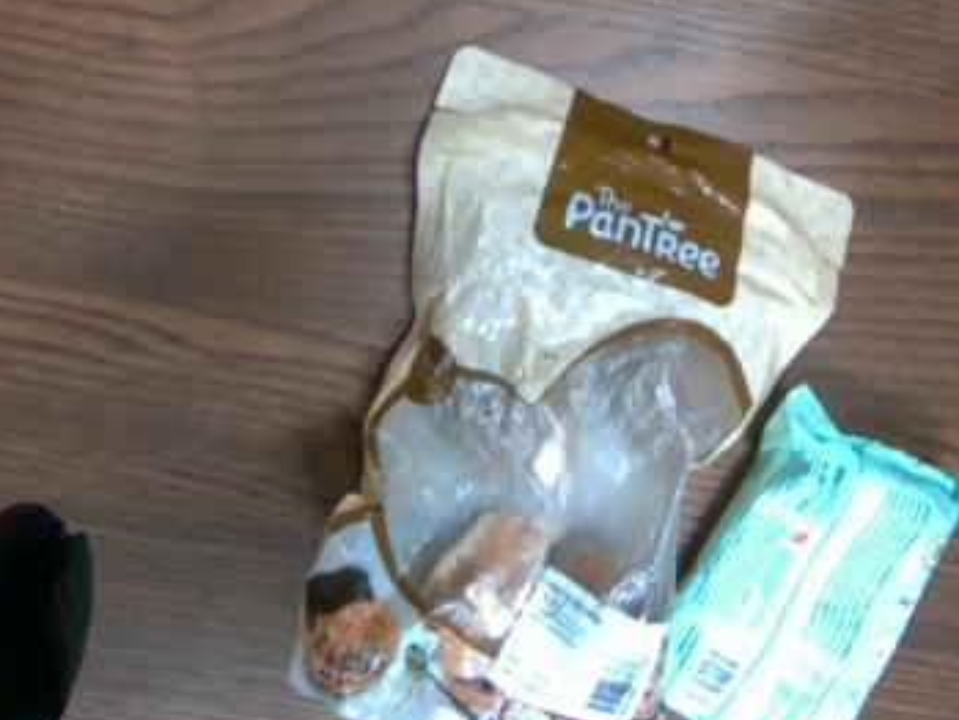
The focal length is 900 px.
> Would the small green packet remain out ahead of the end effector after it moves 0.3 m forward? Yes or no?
no
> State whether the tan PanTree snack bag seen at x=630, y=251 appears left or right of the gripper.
right
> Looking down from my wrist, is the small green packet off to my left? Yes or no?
no
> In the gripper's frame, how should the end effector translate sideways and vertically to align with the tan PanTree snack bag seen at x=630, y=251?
0.041 m to the right, 0.056 m down
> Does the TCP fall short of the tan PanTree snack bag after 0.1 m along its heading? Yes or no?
yes
